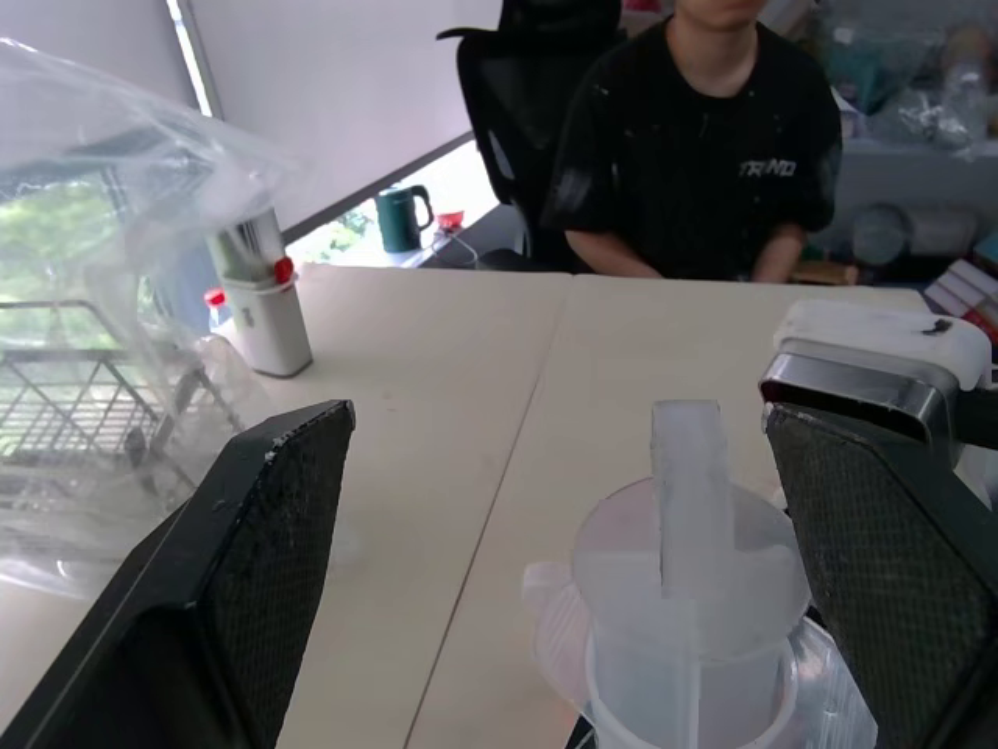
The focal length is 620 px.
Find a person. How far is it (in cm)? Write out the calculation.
Pixel: (702, 139)
Edges: (562, 133), (841, 145)
Size in pixels = √((841 − 562)² + (145 − 133)²) = 279 px
True size ≈ 47.1 cm
Depth = focal length × true size / size in pixels = 620 × 47.1 / 279 = 104.7 cm
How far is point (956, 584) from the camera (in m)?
0.06
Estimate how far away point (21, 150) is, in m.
0.30
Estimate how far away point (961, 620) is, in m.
0.06
